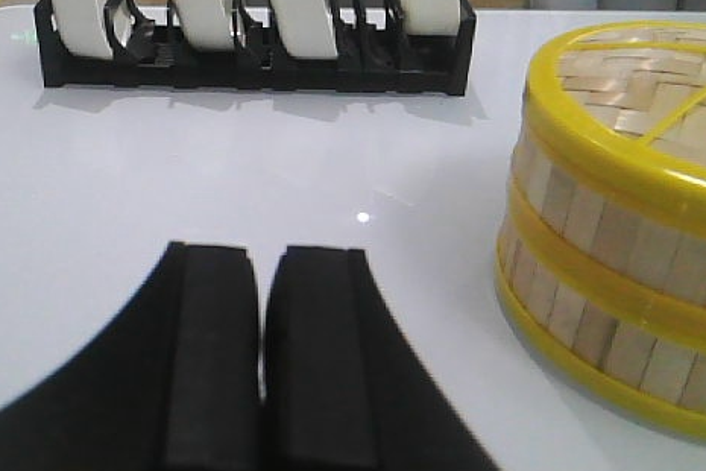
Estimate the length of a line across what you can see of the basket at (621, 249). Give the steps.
Actual size ≈ 22.2 cm
Edge pixels: (622, 25), (622, 404)
Size in pixels = 404 - 25 = 379 px
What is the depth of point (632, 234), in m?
0.353
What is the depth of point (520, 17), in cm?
89.5
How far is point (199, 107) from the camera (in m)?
0.685
